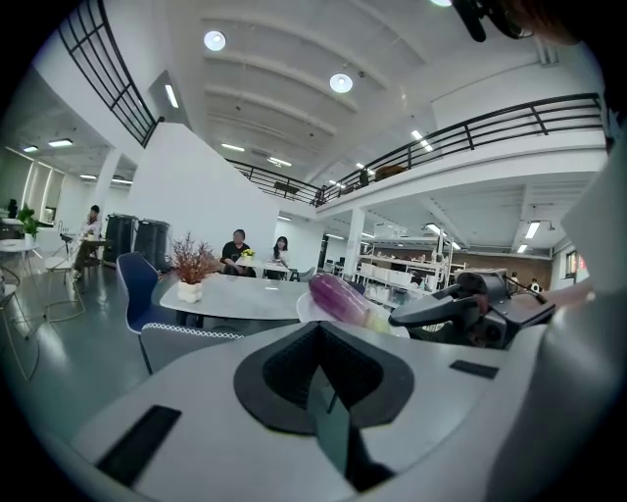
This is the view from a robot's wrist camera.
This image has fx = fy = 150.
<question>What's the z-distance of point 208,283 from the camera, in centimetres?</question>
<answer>around 78.8 cm</answer>
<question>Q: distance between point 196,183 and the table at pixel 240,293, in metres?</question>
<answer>around 3.612 m</answer>
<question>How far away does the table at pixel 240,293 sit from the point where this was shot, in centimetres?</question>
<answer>around 78.0 cm</answer>
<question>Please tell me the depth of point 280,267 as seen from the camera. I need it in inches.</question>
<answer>around 78.5 in</answer>
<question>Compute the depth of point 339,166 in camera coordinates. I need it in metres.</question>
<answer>around 7.140 m</answer>
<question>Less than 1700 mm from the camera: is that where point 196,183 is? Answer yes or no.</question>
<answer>no</answer>
